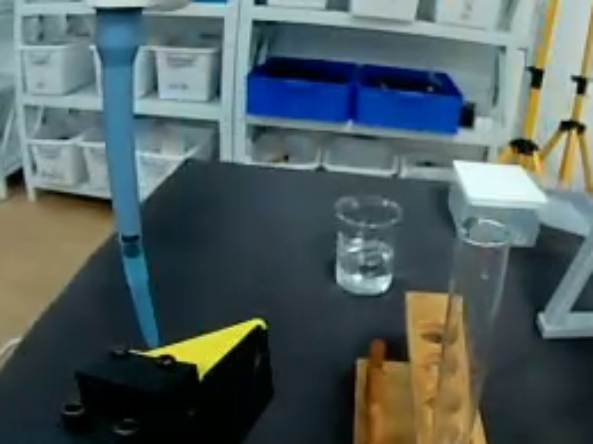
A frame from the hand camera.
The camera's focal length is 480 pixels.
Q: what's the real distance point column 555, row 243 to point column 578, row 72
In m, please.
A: Around 2.01 m.
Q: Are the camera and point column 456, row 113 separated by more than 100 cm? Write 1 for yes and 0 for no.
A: 1
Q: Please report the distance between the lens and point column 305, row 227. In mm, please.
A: Approximately 607 mm.
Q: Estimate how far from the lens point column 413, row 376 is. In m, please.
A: 0.26 m.
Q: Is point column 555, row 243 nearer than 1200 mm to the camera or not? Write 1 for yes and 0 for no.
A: 1
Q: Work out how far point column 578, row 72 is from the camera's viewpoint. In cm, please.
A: About 206 cm.
